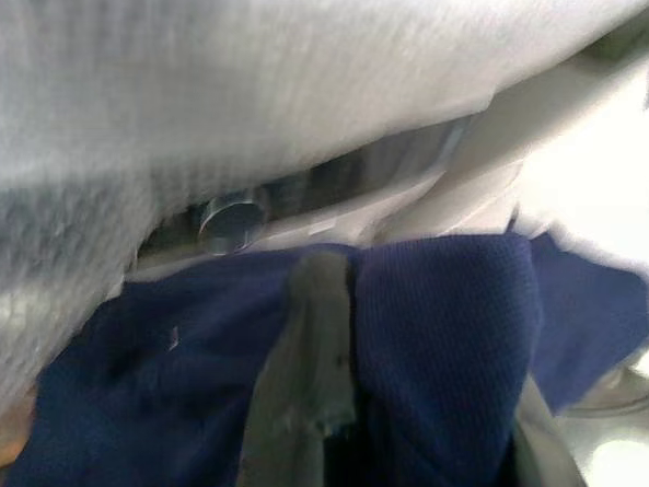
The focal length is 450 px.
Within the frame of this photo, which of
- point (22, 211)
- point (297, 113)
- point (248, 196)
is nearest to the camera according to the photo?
point (22, 211)

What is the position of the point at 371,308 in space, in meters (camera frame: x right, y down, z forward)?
(0.007, 0.010, 0.066)

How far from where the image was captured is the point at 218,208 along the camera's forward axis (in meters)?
0.268

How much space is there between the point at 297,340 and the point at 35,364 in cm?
15.8

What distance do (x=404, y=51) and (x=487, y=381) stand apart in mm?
172

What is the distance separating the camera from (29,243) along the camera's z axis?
0.501 feet

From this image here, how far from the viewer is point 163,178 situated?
0.586 feet

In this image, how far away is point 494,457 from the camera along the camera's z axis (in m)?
0.054

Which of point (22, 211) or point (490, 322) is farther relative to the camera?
point (22, 211)

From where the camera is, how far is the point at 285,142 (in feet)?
0.692

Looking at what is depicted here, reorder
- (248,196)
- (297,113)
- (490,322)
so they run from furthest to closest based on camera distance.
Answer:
(248,196), (297,113), (490,322)

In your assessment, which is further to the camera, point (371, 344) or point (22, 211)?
point (22, 211)

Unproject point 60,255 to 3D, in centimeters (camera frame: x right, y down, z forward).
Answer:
(-9.6, 0.4, 16.4)

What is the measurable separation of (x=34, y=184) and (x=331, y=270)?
4.06 inches

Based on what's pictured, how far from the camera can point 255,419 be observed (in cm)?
6.3

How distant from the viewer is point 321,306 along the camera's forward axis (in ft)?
0.223

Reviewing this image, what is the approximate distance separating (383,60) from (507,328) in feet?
0.527

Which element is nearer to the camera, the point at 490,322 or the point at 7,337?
the point at 490,322

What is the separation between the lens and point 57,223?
0.155 metres

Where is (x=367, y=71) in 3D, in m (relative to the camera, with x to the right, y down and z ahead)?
(0.019, -0.074, 0.192)

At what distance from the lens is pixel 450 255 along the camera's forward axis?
0.064 metres

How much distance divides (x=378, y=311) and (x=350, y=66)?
0.467ft

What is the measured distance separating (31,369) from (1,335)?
18 millimetres
